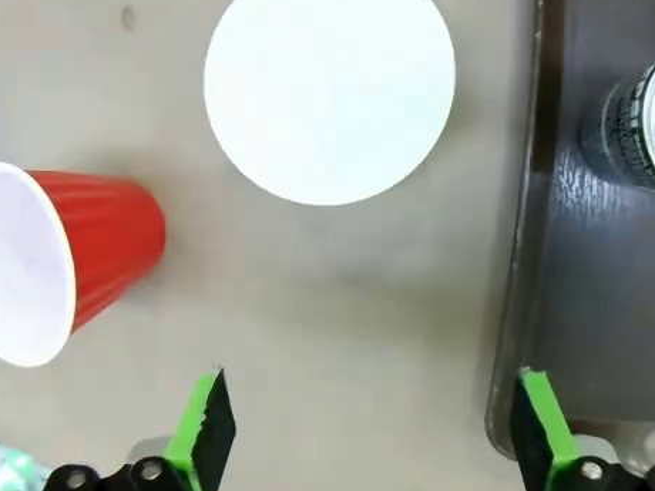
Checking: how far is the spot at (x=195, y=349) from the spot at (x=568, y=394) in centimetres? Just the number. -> 22.5
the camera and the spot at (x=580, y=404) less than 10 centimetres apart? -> no
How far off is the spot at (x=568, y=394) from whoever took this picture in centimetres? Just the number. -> 26.0
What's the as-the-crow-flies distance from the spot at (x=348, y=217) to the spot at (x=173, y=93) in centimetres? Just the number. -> 12.6
